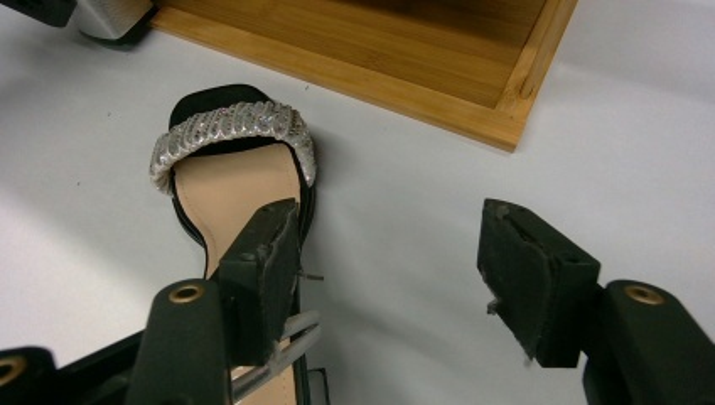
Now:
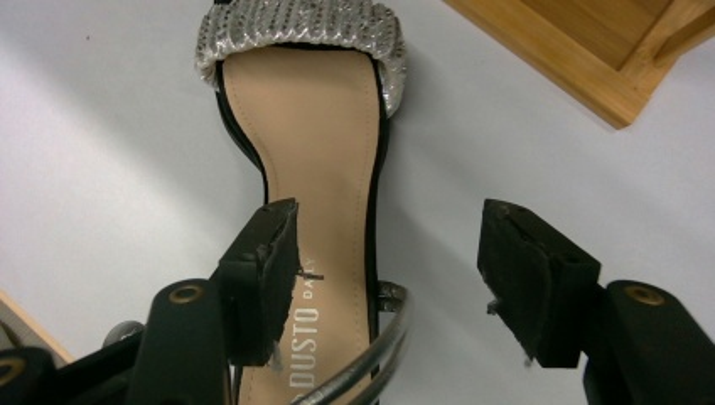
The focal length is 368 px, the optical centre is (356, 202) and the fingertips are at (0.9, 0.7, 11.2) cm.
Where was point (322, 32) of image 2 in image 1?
[232, 130]
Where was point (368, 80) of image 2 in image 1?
[287, 161]
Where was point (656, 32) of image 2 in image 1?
[515, 75]
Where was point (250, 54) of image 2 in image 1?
[194, 164]
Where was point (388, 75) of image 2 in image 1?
[297, 151]
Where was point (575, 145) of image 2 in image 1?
[479, 173]
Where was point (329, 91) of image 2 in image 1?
[258, 177]
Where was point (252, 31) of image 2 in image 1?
[183, 142]
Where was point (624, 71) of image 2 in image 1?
[499, 108]
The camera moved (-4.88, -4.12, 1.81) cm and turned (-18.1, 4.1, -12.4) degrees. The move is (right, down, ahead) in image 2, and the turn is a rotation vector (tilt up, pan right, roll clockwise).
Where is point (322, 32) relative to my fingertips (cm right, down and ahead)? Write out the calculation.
Same point in image 1: (232, 130)
Lens distortion: small
Corrected for the turn = (232, 130) rotated by (18.1, -4.1, 12.4) degrees = (218, -41)
Parallax in x = 218 - 322 = -104 px
Pixels from centre = 218 - 356 = -138 px
Depth = (focal length × move right - pixels from centre × move ahead) / parallax = (368 × (-4.88) - (-138) × 1.81) / (-104) = (-1795.84 - (-249.78)) / (-104) = -1546.06 / (-104) = 14.9 cm
Right of the camera = (x - centre x) × depth / focal length = (322 - 356) × 14.9 / 368 = -1.4 cm
Down from the camera = (y - centre y) × depth / focal length = (32 - 202) × 14.9 / 368 = -6.9 cm
From the fingertips = (right, down, depth) - fingertips = (-1.4, -6.9, 14.9) - (0.9, 0.7, 11.2) = (-2.3, -7.6, 3.7) cm
Is that point where the fingertips would close? no
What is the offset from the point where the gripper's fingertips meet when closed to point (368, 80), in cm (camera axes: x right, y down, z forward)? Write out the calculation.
Same point in image 1: (287, 161)
Lens distortion: small
Corrected for the turn = (287, 161) rotated by (18.1, -4.1, 12.4) degrees = (276, 14)
Parallax in x = 276 - 368 = -92 px
Pixels from centre = 276 - 356 = -80 px
Depth = (focal length × move right - pixels from centre × move ahead) / parallax = (368 × (-4.88) - (-80) × 1.81) / (-92) = (-1795.84 - (-144.8)) / (-92) = -1651.04 / (-92) = 17.9 cm
Right of the camera = (x - centre x) × depth / focal length = (368 - 356) × 17.9 / 368 = 0.6 cm
Down from the camera = (y - centre y) × depth / focal length = (80 - 202) × 17.9 / 368 = -5.9 cm
From the fingertips = (right, down, depth) - fingertips = (0.6, -5.9, 17.9) - (0.9, 0.7, 11.2) = (-0.3, -6.6, 6.7) cm
Is that point where the fingertips would close? no
